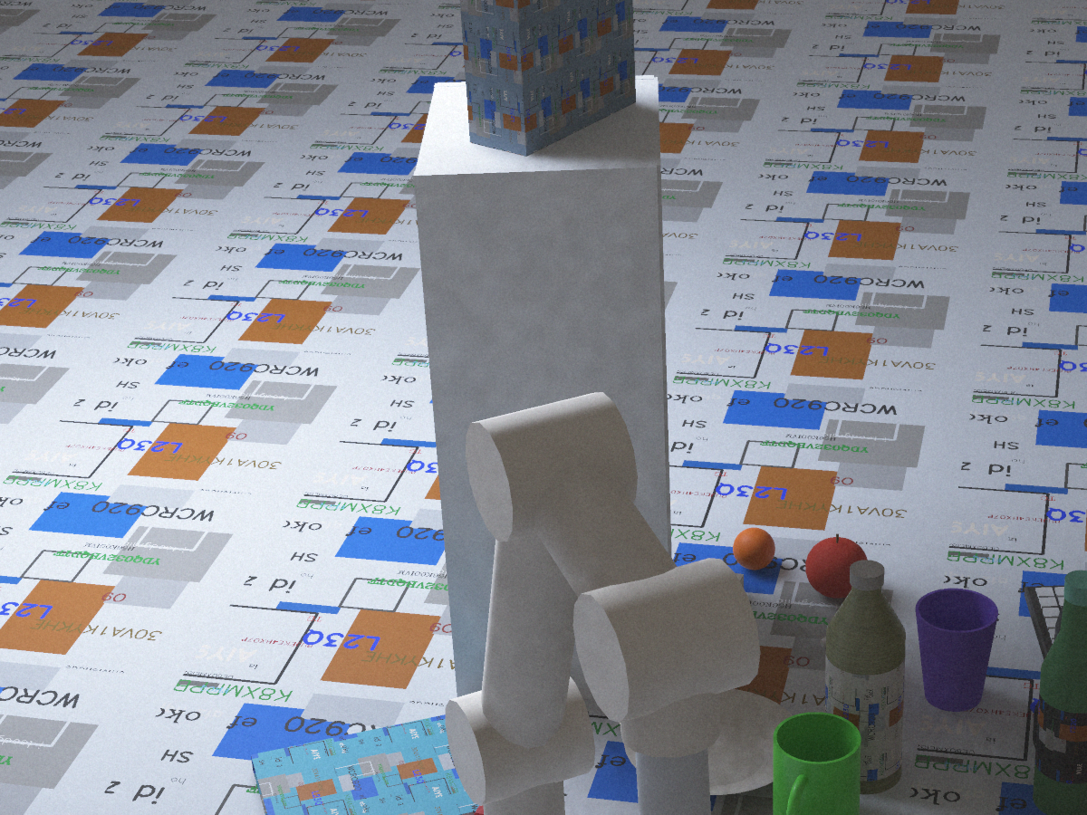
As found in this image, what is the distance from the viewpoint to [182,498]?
253.7 centimetres

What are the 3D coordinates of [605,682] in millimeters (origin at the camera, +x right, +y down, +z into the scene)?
(41, 180, 1444)

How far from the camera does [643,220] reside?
191.0cm

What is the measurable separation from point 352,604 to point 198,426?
47.2 centimetres

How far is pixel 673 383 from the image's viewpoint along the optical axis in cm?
273.1

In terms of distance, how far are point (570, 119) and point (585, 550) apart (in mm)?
597

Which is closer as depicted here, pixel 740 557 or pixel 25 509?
pixel 740 557

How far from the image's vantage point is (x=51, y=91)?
3840mm

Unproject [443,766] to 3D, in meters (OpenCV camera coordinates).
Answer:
(-0.092, 0.330, 2.029)

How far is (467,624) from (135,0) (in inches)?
99.09

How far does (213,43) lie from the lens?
13.249 feet

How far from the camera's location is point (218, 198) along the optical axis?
335.5 centimetres

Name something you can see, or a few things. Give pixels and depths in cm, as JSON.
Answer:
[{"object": "book", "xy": [365, 774], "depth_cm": 202.4}, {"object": "ball", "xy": [754, 548], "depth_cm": 231.0}]

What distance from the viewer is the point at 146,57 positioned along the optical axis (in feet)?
13.068

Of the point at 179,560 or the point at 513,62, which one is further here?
the point at 179,560

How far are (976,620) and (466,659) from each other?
0.490m

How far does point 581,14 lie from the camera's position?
1.935 meters

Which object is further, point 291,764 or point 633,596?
point 291,764
